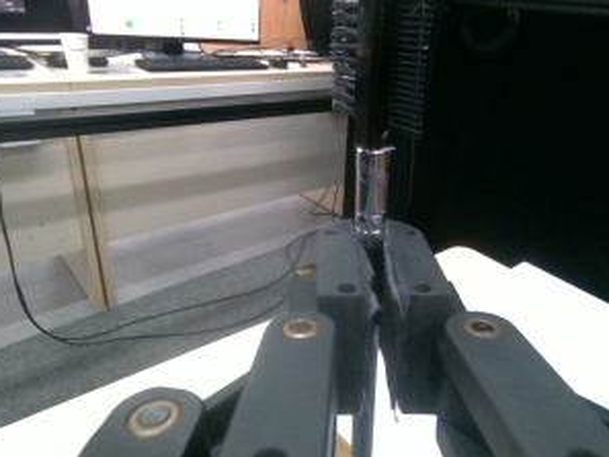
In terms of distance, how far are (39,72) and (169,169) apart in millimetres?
419

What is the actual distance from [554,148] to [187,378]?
1057 millimetres

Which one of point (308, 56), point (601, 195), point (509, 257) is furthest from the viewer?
point (308, 56)

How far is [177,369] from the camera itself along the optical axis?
0.426 m

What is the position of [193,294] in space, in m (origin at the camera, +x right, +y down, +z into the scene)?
(-0.395, 0.235, 1.614)

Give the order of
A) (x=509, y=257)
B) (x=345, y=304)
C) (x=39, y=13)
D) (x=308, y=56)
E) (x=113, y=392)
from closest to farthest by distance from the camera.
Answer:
(x=345, y=304) → (x=113, y=392) → (x=509, y=257) → (x=39, y=13) → (x=308, y=56)

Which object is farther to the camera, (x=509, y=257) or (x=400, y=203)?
(x=400, y=203)

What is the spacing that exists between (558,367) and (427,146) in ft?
3.631

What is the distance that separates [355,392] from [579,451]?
4.1 cm

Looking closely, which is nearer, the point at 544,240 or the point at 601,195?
the point at 601,195

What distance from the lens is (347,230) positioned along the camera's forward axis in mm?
103

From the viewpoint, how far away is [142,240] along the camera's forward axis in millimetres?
1710

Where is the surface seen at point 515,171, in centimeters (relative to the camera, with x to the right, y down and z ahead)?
(58.2, -15.8, 119.6)

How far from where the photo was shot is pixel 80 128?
2.792ft

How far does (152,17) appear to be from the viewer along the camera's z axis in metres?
1.436

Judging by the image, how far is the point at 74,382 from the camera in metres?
1.234

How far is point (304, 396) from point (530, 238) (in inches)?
51.05

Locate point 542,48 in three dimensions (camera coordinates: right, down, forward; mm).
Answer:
(589, -447, 1069)

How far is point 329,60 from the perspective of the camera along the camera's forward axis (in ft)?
6.084

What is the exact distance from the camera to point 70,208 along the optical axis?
1.277 metres

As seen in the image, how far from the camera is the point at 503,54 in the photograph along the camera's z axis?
116.8 centimetres

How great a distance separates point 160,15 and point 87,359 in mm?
1088

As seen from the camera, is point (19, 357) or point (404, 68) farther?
point (19, 357)
